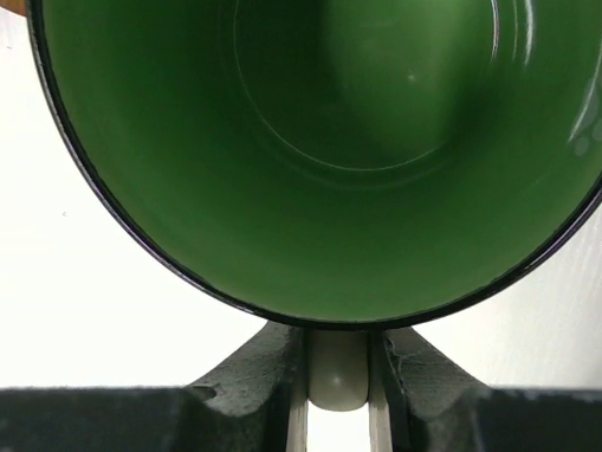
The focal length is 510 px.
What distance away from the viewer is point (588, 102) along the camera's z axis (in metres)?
0.10

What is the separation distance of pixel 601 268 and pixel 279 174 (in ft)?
0.53

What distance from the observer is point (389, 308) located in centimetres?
10.3

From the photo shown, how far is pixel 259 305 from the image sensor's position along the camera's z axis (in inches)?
4.20

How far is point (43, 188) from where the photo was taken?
0.26 m

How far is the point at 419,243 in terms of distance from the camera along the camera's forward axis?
123 millimetres

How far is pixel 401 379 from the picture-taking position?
0.259 feet

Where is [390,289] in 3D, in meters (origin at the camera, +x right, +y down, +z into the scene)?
(0.020, 0.014, 0.110)

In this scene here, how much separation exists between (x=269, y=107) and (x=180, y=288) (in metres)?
0.12

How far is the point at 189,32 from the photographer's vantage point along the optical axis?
0.14m

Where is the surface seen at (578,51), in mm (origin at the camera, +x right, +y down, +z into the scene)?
(58, -36, 102)

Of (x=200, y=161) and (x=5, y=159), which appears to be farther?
(x=5, y=159)

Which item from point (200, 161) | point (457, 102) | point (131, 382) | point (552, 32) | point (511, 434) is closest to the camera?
point (511, 434)

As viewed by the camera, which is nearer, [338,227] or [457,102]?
[338,227]

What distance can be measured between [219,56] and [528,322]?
186mm

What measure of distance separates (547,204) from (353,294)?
0.04 meters

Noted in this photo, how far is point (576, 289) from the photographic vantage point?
0.23 metres

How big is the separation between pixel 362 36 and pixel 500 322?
0.15 meters

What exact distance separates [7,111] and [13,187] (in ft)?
0.12

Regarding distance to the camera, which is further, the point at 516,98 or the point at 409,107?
the point at 409,107

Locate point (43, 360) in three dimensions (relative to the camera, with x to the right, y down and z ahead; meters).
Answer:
(-0.143, 0.075, 0.296)

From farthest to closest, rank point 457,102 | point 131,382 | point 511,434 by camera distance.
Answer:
1. point 131,382
2. point 457,102
3. point 511,434

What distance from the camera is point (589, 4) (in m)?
0.10
